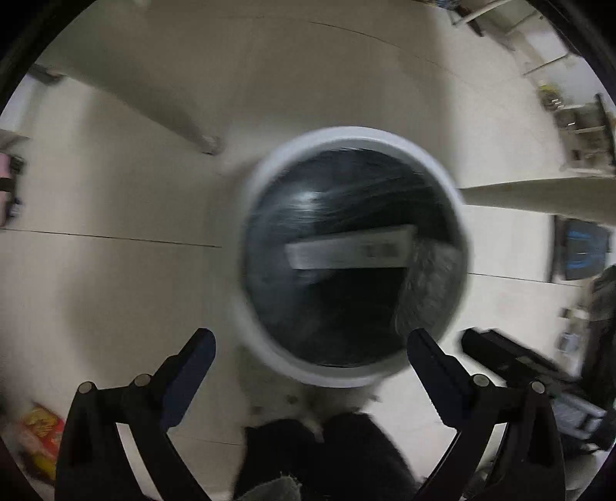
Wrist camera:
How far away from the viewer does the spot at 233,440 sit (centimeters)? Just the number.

41.2

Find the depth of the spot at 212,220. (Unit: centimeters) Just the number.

34.6

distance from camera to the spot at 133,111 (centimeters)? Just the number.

27.4

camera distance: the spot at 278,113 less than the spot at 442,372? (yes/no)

No

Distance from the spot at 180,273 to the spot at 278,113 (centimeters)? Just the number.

30.3

